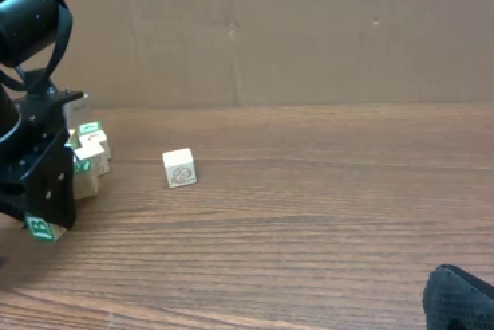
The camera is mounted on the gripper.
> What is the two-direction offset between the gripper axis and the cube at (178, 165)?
44 millimeters left, 158 millimeters down.
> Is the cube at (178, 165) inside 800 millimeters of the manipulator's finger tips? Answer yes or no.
Yes.
